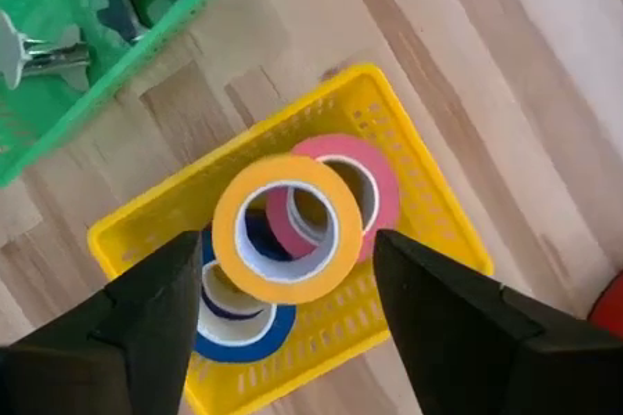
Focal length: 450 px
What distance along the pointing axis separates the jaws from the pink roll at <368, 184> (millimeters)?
93 mm.
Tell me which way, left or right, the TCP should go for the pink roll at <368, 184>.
Right.
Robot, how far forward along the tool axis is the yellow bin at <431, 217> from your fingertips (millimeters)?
102 mm.
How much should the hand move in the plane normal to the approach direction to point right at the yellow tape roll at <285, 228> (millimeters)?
Right by 5 mm / down by 41 mm.
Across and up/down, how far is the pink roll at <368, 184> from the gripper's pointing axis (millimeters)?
Right by 42 mm / down by 21 mm.
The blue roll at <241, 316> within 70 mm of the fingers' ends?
Nope.
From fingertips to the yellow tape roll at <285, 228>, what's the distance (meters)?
0.10 m.
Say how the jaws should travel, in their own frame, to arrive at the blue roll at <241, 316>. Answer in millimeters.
Left by 16 mm / down by 97 mm / forward by 97 mm.
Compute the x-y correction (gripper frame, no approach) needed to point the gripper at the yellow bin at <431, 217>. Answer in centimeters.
Right by 8 cm / down by 4 cm.
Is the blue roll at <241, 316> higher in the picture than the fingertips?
Nope.
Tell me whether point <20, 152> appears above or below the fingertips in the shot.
Above.
